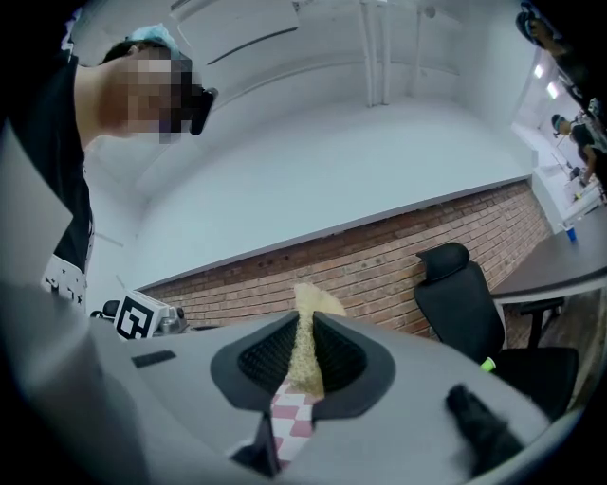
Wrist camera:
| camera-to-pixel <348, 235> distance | 872 millimetres |
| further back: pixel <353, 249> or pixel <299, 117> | pixel <299, 117> |
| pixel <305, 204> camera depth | 866 millimetres |
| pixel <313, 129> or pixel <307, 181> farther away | pixel <313, 129> |
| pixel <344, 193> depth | 826 millimetres |
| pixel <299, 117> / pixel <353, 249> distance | 1622 millimetres |
